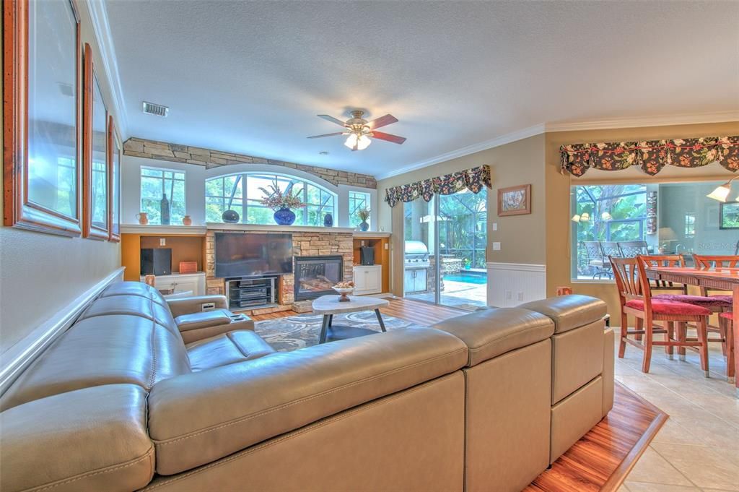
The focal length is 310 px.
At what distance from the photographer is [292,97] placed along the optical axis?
3213mm

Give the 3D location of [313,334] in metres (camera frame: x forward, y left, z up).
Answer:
(3.82, 0.69, -1.09)

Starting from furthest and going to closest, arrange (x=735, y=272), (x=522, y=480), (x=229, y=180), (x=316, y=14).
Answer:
(x=229, y=180), (x=735, y=272), (x=316, y=14), (x=522, y=480)

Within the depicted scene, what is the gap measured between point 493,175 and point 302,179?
340 cm

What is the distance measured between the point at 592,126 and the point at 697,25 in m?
1.74

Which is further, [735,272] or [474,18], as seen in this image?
[735,272]

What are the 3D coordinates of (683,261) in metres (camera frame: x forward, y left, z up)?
(3.71, -3.77, -0.18)

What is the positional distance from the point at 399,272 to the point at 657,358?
413 centimetres

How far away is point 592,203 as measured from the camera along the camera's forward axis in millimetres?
4199

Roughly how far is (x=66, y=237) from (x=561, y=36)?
3.23m

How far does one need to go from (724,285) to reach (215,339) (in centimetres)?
383

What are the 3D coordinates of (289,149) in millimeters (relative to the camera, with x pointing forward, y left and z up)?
(4980, 1297, 1558)

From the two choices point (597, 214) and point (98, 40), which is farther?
point (597, 214)

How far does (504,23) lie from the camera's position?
2137 mm

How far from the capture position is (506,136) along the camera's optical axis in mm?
4340

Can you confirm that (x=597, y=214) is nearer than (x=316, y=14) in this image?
No

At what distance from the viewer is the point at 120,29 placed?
2207 mm

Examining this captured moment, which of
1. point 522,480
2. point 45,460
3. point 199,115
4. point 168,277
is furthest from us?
point 168,277

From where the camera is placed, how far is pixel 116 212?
3.22m

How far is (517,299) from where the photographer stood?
4.32 m

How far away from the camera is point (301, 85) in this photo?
2.97 meters

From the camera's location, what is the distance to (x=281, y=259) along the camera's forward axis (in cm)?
531

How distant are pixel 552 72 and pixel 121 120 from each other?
462 centimetres
